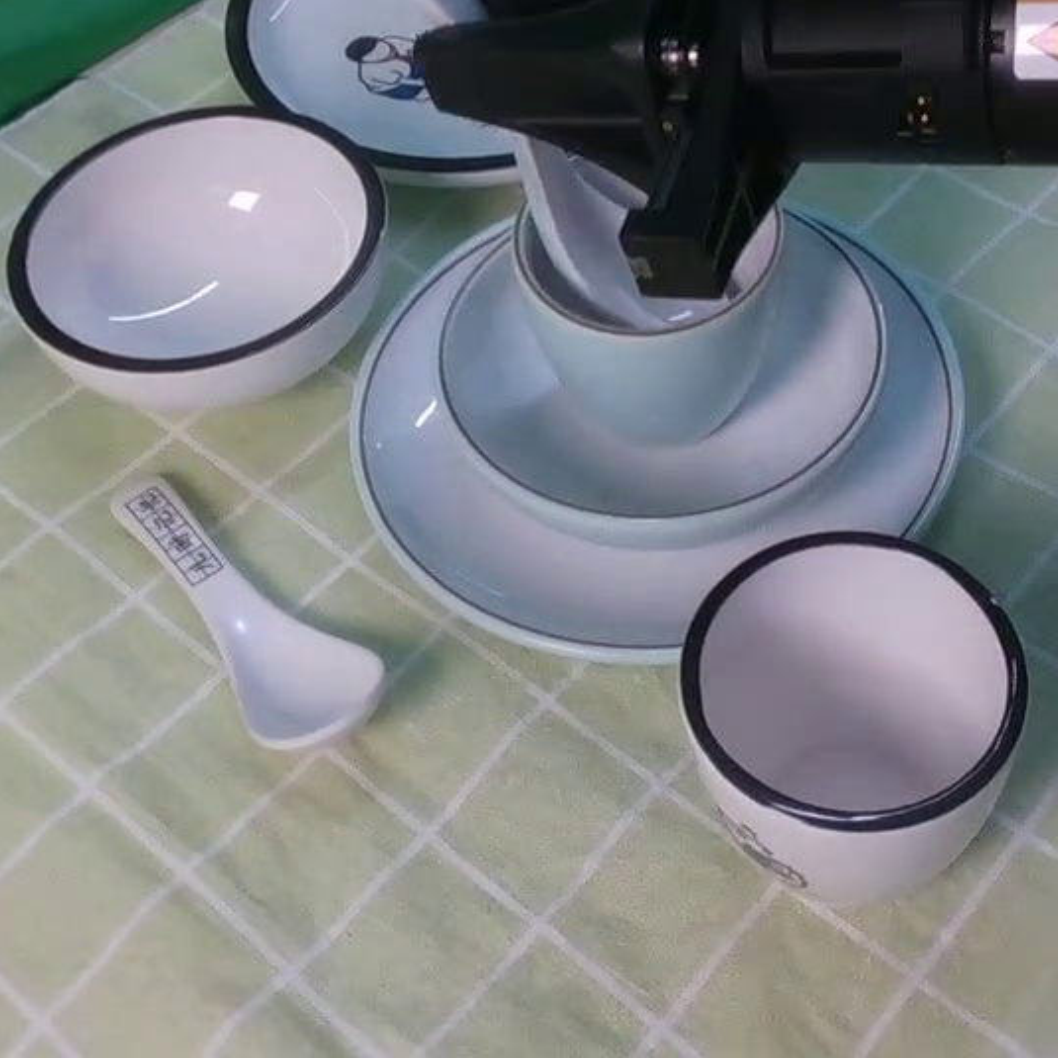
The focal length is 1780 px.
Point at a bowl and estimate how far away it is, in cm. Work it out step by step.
Position in the image: (194, 260)
Endpoints: (14, 301), (387, 218)
Apparent size = sqrt((387 - 14)**2 + (301 - 218)**2) = 382 px
True size ~ 11.1 cm
Depth = focal length * true size / apparent size = 1780 * 11.1 / 382 = 51.7 cm
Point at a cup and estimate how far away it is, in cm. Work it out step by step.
Position in the image: (853, 655)
Endpoints: (765, 869), (925, 549)
Apparent size = sqrt((925 - 765)**2 + (869 - 549)**2) = 358 px
True size ~ 8.2 cm
Depth = focal length * true size / apparent size = 1780 * 8.2 / 358 = 40.8 cm
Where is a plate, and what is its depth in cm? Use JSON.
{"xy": [325, 26], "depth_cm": 67.4}
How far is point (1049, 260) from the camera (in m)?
0.585
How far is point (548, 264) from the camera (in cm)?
47.6
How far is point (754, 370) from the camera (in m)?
0.498
